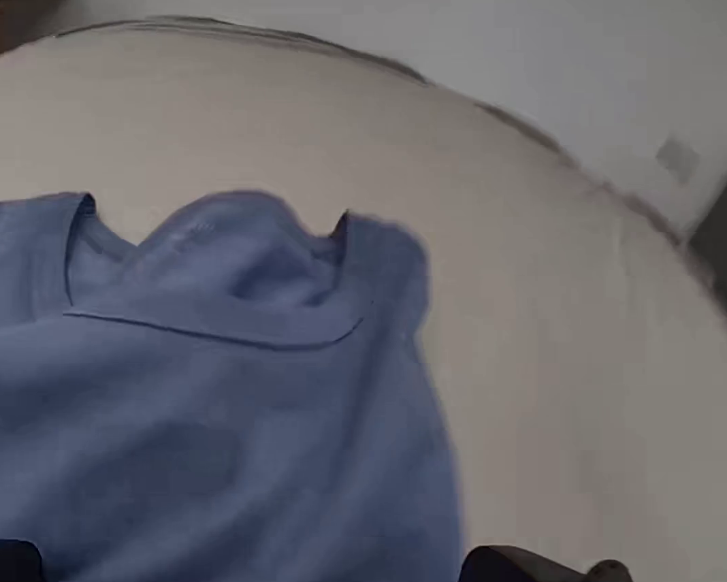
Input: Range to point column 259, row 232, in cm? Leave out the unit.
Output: 15.8
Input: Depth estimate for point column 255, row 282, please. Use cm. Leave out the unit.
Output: 15.5
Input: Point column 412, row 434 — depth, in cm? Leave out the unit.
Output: 13.7
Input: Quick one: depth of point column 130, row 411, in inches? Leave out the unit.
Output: 3.9
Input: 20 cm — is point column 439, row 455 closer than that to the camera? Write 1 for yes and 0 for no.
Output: 1
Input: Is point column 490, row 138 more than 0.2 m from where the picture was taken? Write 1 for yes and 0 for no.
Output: 1
